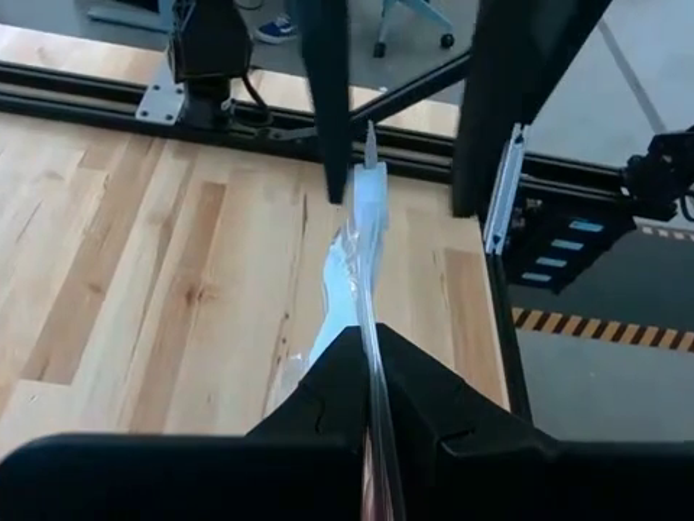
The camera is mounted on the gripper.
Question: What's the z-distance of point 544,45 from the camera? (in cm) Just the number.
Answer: 10.0

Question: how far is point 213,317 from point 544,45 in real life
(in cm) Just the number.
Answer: 40.5

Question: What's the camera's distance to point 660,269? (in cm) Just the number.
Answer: 169.9

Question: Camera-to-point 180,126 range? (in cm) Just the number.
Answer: 56.7

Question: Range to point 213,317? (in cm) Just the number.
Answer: 45.3

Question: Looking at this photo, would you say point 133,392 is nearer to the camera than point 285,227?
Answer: Yes

